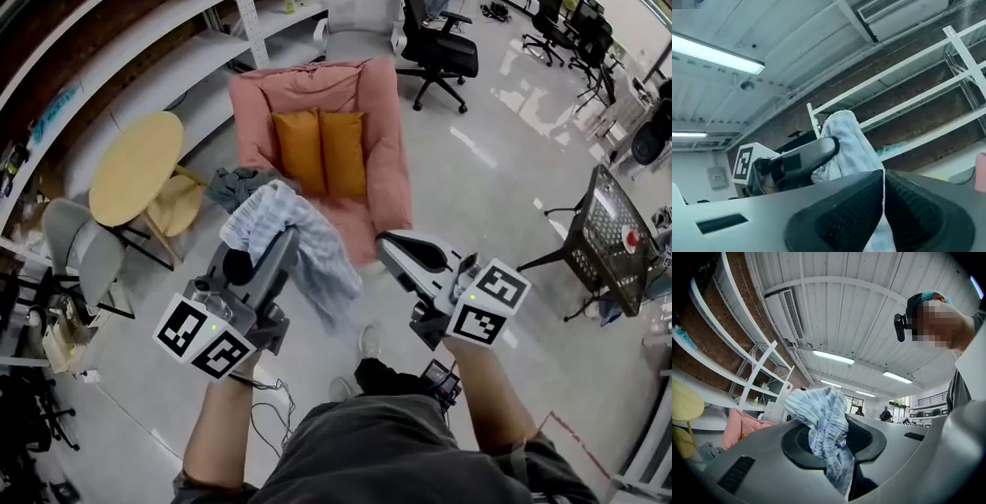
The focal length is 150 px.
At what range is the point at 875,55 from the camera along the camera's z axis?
2234 millimetres

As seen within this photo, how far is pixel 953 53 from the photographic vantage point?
1478mm

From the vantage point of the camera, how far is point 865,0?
1.556m

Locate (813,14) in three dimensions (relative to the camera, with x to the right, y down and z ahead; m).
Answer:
(-0.277, -1.327, 1.680)

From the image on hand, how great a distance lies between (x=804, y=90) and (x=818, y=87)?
263 millimetres

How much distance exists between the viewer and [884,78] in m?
1.665

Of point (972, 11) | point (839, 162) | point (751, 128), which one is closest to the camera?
point (839, 162)

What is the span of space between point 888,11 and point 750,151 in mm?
2093

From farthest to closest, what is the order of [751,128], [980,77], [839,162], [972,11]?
[751,128], [972,11], [980,77], [839,162]

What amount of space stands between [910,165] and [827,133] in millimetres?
2153

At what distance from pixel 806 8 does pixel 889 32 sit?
117.6 cm

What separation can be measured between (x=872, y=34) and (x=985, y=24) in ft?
5.242

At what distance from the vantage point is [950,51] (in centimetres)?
145.1

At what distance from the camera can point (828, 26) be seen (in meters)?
1.934

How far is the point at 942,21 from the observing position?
61.28 inches

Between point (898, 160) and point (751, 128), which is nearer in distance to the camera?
point (898, 160)

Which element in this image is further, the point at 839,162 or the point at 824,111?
the point at 824,111

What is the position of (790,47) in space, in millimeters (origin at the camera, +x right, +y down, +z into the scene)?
(-634, -1119, 2215)

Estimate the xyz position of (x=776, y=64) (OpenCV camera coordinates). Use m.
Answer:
(-0.895, -0.964, 2.510)

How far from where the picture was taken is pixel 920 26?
1653 millimetres

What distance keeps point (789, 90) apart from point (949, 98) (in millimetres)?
3012

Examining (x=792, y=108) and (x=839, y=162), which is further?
(x=792, y=108)

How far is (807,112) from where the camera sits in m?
3.037
